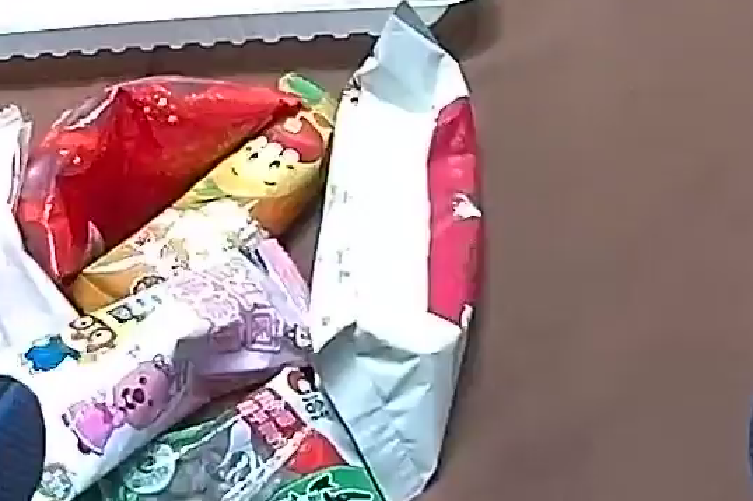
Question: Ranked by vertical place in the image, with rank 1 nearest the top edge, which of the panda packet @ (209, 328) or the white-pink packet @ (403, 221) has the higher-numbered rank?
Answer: the panda packet

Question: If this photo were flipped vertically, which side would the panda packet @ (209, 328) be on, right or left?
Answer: left

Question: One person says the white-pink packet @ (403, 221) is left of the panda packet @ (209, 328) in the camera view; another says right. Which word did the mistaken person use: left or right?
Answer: left

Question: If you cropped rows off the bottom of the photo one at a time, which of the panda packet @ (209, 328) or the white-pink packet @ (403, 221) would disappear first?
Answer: the panda packet

